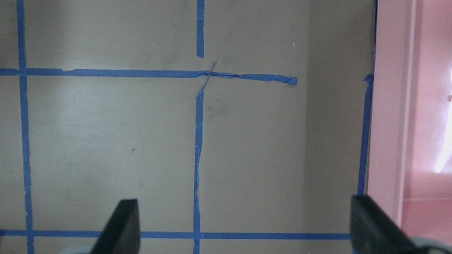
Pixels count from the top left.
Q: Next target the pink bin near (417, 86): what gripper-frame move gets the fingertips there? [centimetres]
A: right: 26.6 centimeters, up: 1.5 centimeters, forward: 33.0 centimeters
